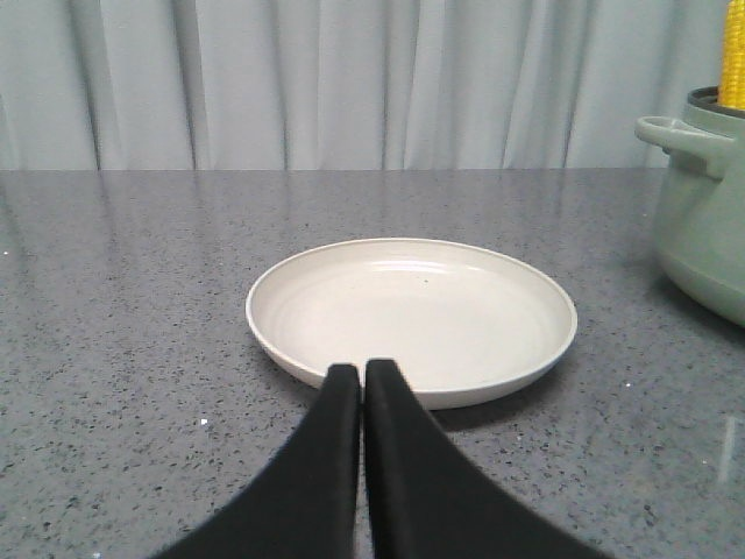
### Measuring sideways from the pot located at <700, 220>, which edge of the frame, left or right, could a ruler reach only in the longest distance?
left

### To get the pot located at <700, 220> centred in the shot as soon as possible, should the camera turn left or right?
right

